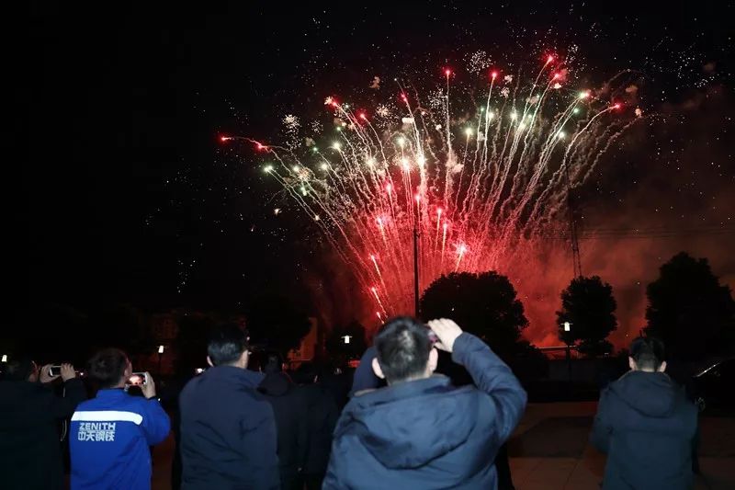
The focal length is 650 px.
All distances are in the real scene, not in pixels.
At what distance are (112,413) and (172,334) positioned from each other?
6711cm

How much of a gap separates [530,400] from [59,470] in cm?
2712

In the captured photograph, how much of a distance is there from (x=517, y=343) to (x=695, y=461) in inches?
1512

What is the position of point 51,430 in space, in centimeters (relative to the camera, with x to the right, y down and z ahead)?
(-264, 155, 542)

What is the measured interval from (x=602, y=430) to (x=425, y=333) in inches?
99.2

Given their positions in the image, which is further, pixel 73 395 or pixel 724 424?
pixel 724 424

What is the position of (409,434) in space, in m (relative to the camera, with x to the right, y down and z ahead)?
(0.15, 0.70, 2.39)

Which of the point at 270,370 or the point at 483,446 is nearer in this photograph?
the point at 483,446

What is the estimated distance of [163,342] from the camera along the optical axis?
65.4 meters

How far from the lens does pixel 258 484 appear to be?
3.94m

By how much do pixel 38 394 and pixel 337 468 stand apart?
12.6 feet

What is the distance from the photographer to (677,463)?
4.23m

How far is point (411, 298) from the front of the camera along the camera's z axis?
45.0m

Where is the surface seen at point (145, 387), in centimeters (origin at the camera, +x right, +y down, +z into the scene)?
(-161, 103, 469)

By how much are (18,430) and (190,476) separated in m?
2.12

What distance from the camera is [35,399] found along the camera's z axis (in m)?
5.29

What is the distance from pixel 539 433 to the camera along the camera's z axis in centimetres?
1570

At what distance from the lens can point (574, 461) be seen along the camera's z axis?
11320mm

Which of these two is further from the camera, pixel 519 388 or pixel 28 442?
pixel 28 442

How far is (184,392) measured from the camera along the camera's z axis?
4.19 metres

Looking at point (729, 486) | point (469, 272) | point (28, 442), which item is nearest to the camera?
point (28, 442)

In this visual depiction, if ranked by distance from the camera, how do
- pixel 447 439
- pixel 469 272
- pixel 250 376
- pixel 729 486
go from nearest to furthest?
pixel 447 439
pixel 250 376
pixel 729 486
pixel 469 272

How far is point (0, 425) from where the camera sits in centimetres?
516
